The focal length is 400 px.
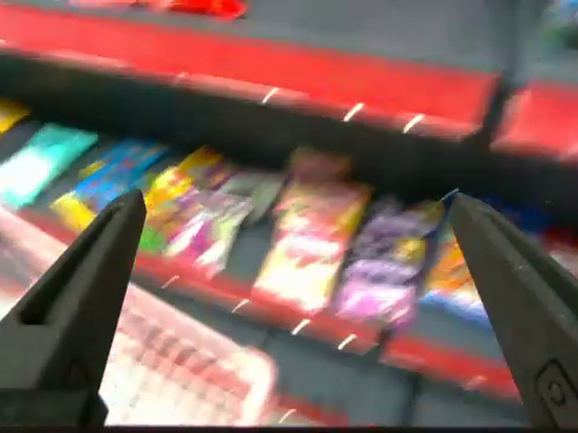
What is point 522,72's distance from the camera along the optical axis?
0.275 metres

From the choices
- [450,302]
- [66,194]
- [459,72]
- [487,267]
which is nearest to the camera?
[487,267]

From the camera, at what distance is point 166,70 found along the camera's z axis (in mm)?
346

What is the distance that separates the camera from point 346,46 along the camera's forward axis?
293mm

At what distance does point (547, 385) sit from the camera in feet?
0.280

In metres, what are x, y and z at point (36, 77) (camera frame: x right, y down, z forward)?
(-0.561, -0.309, 0.847)

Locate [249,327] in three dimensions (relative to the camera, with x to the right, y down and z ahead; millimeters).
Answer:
(-101, 288, 1003)

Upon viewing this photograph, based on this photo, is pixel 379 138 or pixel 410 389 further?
pixel 410 389

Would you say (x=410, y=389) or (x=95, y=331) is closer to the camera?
(x=95, y=331)

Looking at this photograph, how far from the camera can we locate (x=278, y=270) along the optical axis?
0.642 metres

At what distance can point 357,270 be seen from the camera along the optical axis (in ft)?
2.096

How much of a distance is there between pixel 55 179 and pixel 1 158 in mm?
154

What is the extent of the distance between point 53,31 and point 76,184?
1.609ft

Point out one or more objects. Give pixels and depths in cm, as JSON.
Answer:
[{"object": "snack packets", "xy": [307, 241], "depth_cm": 65.5}]

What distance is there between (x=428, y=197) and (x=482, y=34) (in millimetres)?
460

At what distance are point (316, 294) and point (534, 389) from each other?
535 millimetres

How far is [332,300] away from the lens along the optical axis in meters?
0.617

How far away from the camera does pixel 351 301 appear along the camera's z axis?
60.8cm
